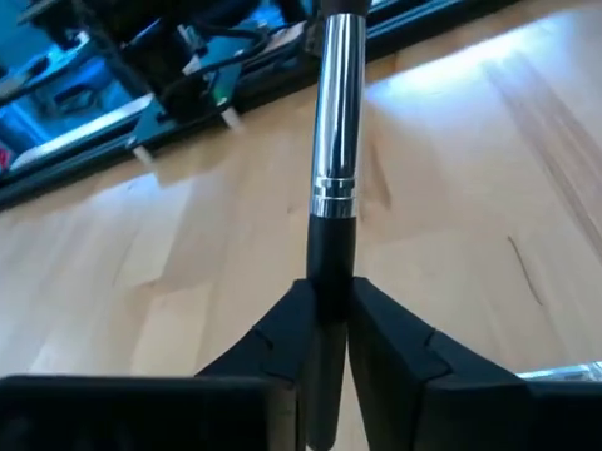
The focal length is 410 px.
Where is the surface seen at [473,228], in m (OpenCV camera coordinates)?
(0.089, 0.002, 0.211)

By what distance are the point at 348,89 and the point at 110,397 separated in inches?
3.27

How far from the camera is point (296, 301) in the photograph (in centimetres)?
8.9

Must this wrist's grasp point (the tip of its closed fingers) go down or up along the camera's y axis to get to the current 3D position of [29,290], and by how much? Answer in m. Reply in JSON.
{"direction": "down", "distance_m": 0.037}

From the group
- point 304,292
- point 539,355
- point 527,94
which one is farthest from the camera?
point 527,94

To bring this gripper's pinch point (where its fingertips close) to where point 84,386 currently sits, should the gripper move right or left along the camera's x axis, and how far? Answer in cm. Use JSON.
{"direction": "left", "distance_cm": 2.6}

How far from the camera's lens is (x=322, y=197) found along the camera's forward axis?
0.099 meters

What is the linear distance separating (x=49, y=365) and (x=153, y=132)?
234 millimetres

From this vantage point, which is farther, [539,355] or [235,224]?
[235,224]

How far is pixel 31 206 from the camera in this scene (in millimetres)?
504

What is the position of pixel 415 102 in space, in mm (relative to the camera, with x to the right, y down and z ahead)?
(87, -94, 311)

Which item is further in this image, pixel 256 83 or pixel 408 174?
pixel 256 83

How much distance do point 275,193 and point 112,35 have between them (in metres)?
0.202

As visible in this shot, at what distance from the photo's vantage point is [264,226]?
0.281 m

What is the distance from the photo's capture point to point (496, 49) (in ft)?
1.045

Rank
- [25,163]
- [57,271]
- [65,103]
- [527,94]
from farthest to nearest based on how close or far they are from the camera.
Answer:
[65,103] > [25,163] > [57,271] > [527,94]

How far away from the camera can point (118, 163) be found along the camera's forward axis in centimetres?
47.2

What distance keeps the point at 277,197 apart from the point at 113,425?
0.265m

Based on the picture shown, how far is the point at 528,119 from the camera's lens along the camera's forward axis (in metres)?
0.250

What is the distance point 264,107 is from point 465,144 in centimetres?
22.4

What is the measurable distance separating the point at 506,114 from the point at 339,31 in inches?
8.12

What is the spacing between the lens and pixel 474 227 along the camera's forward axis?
0.693 feet

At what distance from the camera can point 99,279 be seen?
12.46 inches

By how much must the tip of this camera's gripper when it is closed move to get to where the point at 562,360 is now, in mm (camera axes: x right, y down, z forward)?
(88, 29, 40)

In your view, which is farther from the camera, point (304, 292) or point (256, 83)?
point (256, 83)

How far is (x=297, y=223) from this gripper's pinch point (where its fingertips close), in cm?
16.0

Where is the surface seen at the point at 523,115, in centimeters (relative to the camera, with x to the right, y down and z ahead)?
(13.8, -6.8, 25.4)
